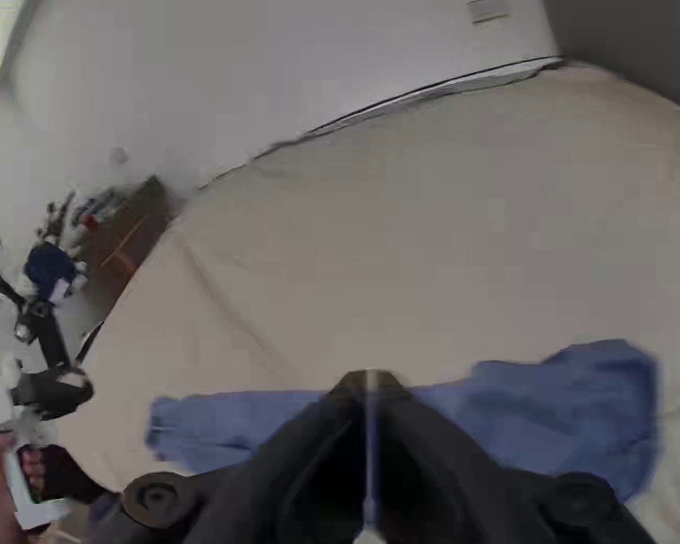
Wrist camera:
[request] Tell me whether the spot at x=352, y=79 is closer to the camera than the spot at x=603, y=124. Return a boolean.
[reply] False
[request] Verify: the spot at x=395, y=56 has smaller depth from the camera than the spot at x=546, y=129. Return a boolean.
[reply] False
[request] Distance of the spot at x=245, y=340 from the lens?
[reply] 21.6 in.
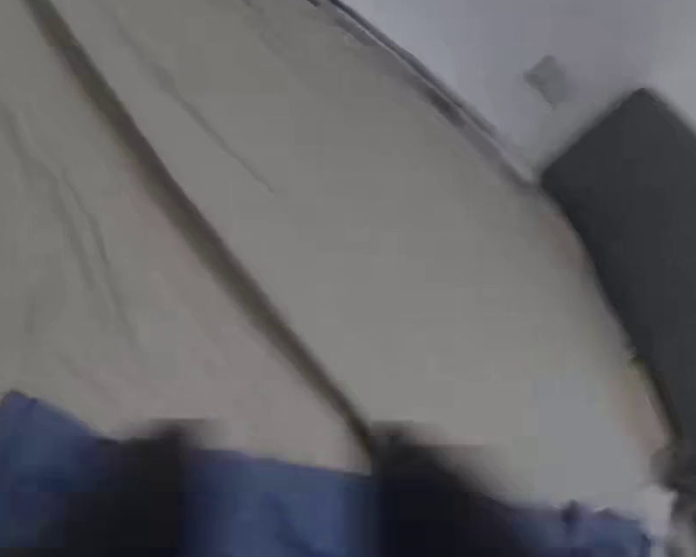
[request] Tell me whether the spot at x=424, y=303 is closer to the camera than the spot at x=230, y=213. Return a boolean.
[reply] False
[request] Verify: the spot at x=435, y=135 has smaller depth from the camera than the spot at x=284, y=76. Return a boolean.
[reply] False
[request] Distance of the spot at x=214, y=394 from the lens?
[reply] 11.7 in.
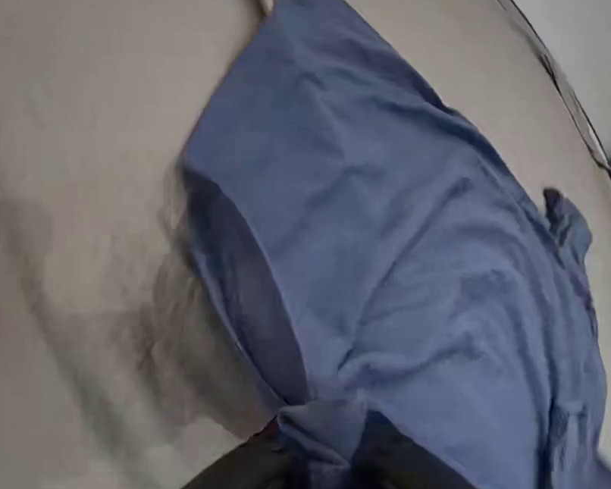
[request] Tell me whether the spot at x=600, y=259 is closer to the camera than the spot at x=410, y=42. Return a boolean.
[reply] False
[request] Verify: the spot at x=581, y=124 has smaller depth from the camera than the spot at x=211, y=205. Return a boolean.
[reply] False
[request] Distance of the spot at x=305, y=13 from the lens?
[reply] 12.9 in.
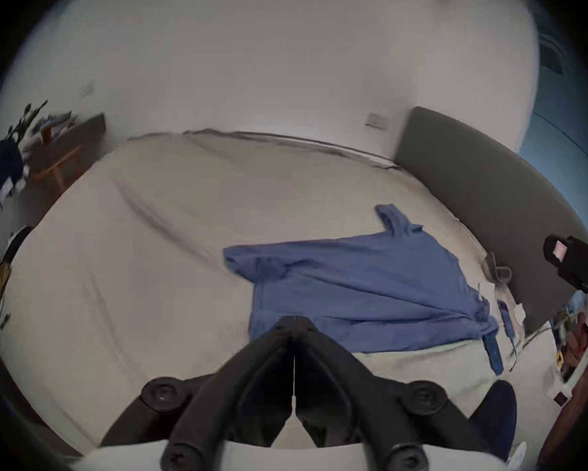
[request] Verify: the spot at x=180, y=105 has smaller depth from the camera than the spot at x=431, y=322. Return a boolean.
[reply] False
[request] Distance of the spot at x=281, y=142 from the lens?
[reply] 39.9 in.
